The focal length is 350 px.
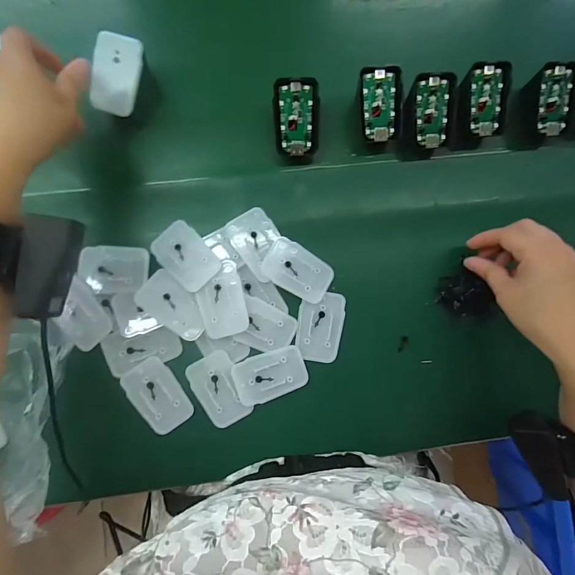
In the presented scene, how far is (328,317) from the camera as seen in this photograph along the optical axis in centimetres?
35.2

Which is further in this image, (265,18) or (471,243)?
(265,18)

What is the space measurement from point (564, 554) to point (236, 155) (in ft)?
2.67

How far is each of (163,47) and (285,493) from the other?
78.4cm

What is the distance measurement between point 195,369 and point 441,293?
25.8 centimetres

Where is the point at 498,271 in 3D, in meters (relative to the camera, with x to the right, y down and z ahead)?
(0.193, -0.014, 0.318)

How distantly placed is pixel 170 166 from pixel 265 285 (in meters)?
0.52

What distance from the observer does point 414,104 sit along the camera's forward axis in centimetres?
34.8

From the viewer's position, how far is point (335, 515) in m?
0.20

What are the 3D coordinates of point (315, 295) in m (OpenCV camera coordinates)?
(0.028, 0.008, 0.348)

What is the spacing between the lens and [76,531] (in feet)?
1.39

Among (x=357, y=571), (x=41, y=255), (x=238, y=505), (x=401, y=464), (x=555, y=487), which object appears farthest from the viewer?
(x=401, y=464)

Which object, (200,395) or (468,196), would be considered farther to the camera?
(468,196)

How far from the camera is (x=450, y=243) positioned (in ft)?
1.26

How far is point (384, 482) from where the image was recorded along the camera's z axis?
0.749 feet

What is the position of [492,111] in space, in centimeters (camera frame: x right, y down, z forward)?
(21.0, -18.0, 35.6)

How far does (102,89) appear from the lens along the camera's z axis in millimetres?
329

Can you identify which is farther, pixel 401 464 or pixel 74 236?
pixel 401 464

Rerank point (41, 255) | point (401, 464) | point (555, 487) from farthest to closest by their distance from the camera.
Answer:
point (401, 464)
point (555, 487)
point (41, 255)

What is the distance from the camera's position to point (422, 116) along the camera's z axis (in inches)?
13.77

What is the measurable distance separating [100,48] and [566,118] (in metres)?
0.46

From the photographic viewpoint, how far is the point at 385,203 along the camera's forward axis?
0.43m

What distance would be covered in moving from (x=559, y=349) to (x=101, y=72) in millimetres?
460
